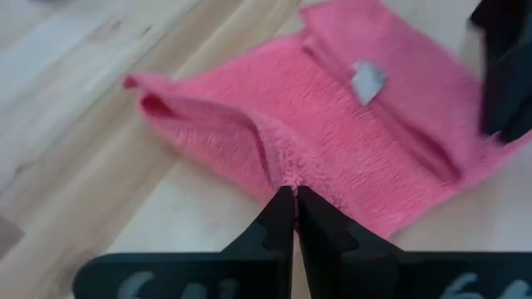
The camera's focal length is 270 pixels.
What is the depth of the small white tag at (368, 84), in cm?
19.1
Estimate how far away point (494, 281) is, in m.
0.035
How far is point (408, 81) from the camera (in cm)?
18.6
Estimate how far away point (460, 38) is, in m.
0.217
